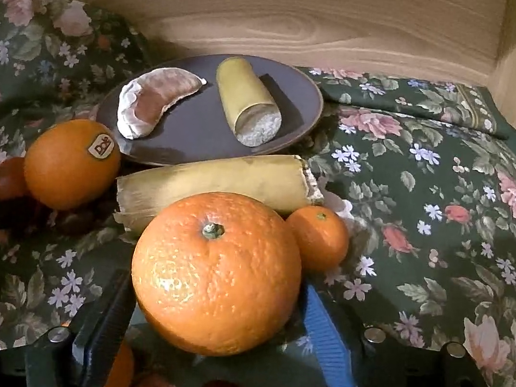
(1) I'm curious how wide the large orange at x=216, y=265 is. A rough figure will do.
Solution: 6 cm.
